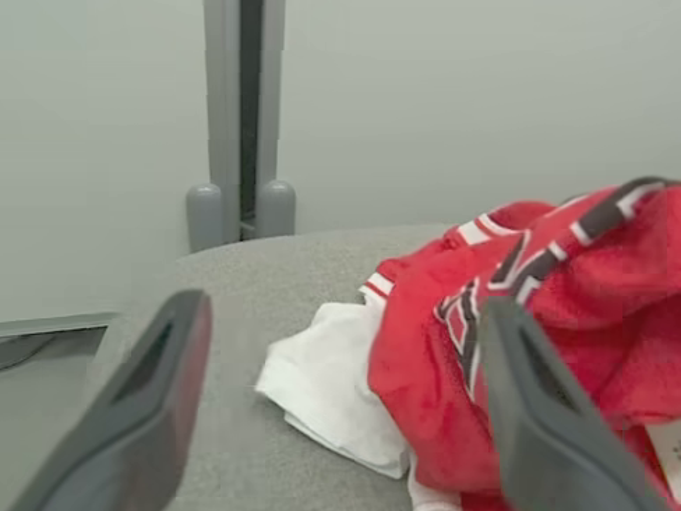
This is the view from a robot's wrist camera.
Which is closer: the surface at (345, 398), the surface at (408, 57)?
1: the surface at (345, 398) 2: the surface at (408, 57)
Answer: 1
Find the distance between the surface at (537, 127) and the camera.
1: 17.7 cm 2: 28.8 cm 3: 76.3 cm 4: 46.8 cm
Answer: 3
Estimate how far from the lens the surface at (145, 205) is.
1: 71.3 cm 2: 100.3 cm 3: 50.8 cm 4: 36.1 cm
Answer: 1
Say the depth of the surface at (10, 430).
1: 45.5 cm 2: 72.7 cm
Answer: 2
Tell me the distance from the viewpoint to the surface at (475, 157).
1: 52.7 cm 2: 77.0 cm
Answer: 2
